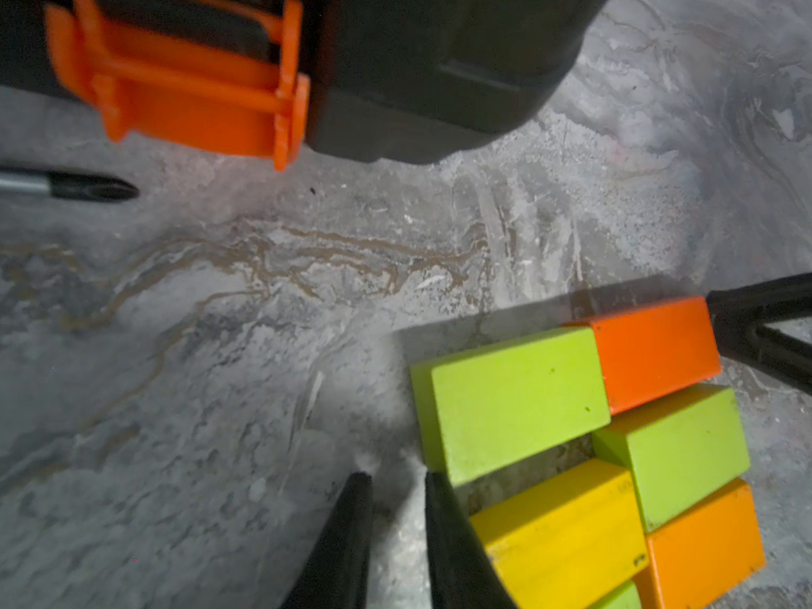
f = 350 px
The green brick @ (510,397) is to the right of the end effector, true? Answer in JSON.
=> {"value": true}
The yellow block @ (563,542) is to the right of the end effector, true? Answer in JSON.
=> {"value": true}
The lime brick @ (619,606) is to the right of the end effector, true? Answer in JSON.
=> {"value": true}
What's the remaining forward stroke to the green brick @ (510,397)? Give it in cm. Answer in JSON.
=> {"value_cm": 1.4}
